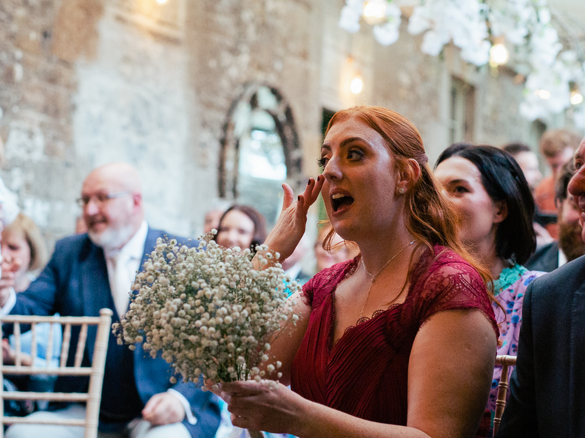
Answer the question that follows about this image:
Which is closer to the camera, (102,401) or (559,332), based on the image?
(559,332)

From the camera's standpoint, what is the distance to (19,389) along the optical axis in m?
5.27

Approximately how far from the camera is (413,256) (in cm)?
251

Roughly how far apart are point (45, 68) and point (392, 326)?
509cm

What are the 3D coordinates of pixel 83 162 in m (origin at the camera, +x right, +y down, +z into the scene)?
(-1.46, -0.39, 7.33)

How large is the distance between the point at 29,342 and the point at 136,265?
102cm

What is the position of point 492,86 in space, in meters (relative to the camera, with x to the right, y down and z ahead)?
(2.96, -1.96, 15.29)

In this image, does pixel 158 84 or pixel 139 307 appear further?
pixel 158 84

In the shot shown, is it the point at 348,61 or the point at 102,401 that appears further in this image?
the point at 348,61

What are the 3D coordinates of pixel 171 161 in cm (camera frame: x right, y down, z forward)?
(-96, -45, 831)

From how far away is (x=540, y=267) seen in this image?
15.9 ft

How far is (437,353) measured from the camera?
2245 millimetres

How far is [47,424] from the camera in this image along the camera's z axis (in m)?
4.55

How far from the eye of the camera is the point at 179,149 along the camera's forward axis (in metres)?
8.41

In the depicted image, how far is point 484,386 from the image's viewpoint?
2270 mm

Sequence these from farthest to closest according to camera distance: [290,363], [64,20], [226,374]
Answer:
[64,20], [290,363], [226,374]

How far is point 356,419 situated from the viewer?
84.4 inches

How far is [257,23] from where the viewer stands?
372 inches

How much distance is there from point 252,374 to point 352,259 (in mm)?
672

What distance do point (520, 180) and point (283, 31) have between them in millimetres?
6654

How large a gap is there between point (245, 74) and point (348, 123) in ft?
22.6

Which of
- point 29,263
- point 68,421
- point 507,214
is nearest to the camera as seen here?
point 507,214

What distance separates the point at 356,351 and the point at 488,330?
0.31 m
